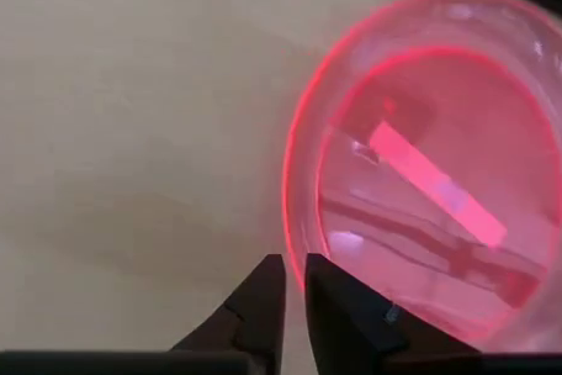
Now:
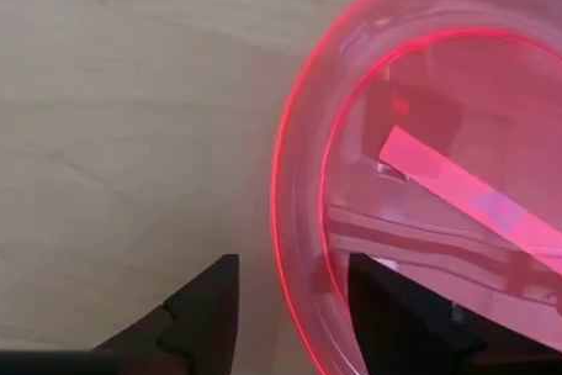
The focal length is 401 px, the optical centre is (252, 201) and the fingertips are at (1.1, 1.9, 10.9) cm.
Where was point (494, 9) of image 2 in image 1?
[471, 36]
